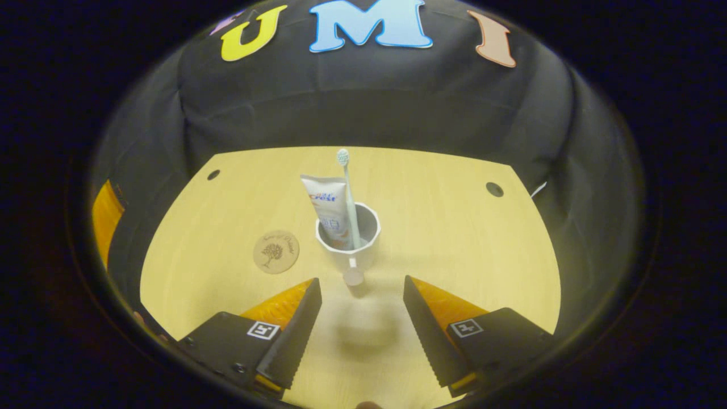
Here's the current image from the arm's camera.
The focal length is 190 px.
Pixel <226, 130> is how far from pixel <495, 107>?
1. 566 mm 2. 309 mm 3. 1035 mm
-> 3.
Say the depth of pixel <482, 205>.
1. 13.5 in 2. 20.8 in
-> 1.
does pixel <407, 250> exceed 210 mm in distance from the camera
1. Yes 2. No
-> 1.
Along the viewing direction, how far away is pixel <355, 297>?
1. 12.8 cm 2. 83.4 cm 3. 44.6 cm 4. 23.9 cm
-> 4.
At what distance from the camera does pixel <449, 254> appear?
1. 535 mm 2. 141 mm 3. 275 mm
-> 3.
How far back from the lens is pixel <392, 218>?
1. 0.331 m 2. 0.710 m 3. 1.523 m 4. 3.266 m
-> 1.
